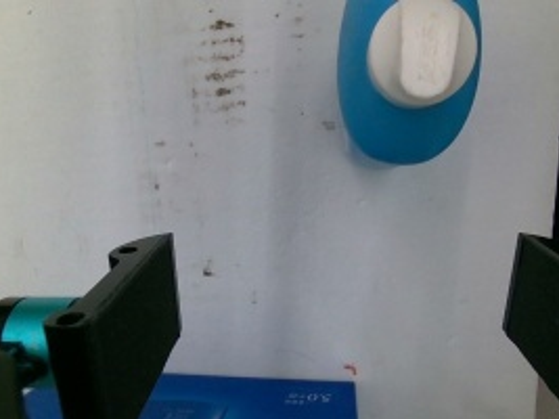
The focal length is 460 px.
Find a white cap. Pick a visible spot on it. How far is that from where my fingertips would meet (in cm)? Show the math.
Where the fingertips would meet: pixel (342, 281), depth ~ 11.4 cm
White cap: pixel (421, 45), depth ~ 13.2 cm
Ahead = object depth - fingertip depth = 13.2 - 11.4 = 1.8 cm
Right of the fingertips ~ 2.5 cm
Down from the fingertips ~ -6.7 cm
Total distance = sqrt(ahead**2 + right**2 + down**2) = sqrt(1.8**2 + 2.5**2 + (-6.7)**2) = 7.4 cm
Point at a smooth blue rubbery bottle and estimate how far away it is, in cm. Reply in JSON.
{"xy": [407, 91], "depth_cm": 13.4}
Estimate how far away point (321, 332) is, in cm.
35.8
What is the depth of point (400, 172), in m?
0.331
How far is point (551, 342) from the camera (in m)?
0.092
